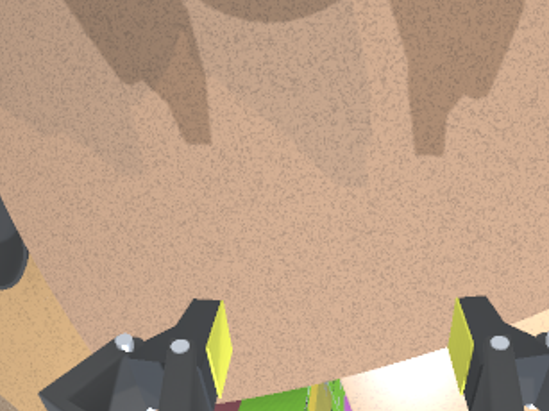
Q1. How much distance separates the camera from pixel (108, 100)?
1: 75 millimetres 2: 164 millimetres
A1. 2

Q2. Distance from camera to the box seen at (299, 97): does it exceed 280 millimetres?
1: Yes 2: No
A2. 2

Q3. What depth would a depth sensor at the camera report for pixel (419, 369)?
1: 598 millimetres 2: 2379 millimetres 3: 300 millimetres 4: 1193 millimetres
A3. 3

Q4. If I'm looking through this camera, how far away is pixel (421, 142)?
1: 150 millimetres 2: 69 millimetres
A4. 1

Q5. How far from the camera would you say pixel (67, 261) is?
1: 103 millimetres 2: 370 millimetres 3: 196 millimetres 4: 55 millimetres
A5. 3

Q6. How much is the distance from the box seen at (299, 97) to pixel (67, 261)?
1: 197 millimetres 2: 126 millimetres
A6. 2

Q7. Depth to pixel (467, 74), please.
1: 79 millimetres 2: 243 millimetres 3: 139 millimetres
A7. 3

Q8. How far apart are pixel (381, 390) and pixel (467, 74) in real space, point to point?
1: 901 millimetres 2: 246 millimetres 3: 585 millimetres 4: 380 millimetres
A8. 2

